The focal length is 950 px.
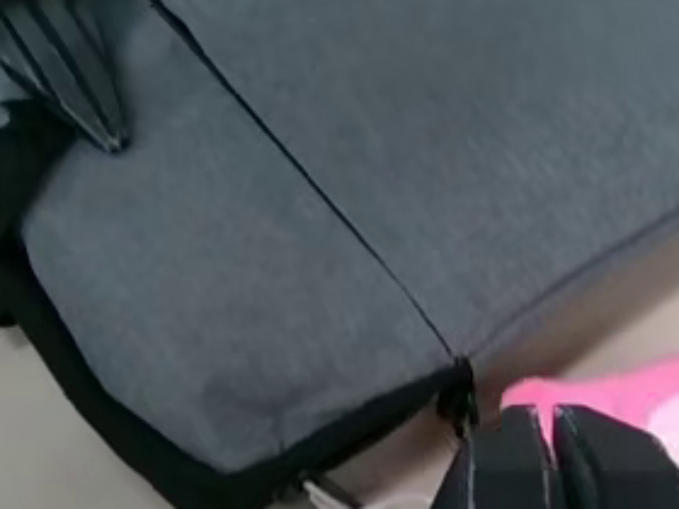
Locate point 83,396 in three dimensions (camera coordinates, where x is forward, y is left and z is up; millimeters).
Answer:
(244, 63, -36)

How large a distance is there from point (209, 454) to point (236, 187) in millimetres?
78

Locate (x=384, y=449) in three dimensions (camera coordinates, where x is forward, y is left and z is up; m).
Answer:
(0.234, -0.011, -0.049)

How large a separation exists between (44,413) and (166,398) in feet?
0.148

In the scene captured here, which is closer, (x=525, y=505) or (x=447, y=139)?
(x=525, y=505)

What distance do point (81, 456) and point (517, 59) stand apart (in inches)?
6.60

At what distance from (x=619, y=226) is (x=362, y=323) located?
0.071 m

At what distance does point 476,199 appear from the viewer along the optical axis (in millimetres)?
251

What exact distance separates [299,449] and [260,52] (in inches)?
5.40

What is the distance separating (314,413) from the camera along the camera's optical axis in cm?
22.0

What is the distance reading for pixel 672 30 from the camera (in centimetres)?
29.4

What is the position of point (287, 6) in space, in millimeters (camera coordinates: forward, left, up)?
(317, 16, 79)

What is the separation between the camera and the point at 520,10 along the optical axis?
30.5cm

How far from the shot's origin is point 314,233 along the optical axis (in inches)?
9.91

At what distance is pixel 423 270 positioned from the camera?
0.237m

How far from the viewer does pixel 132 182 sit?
0.897 feet

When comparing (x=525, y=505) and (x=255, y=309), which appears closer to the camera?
(x=525, y=505)

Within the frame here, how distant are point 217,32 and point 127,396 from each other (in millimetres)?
129

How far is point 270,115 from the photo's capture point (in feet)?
0.928

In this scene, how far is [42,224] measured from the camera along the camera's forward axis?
0.273 meters
